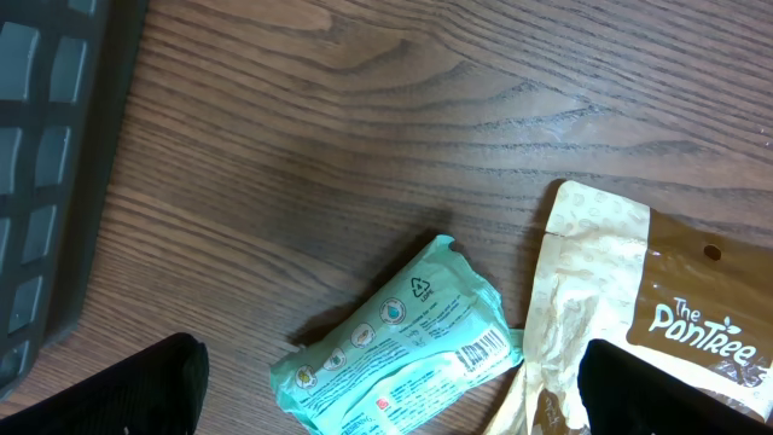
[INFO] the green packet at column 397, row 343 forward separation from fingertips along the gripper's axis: 7.6 cm.
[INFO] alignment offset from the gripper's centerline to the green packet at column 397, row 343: Right by 0.6 cm / down by 6.9 cm.
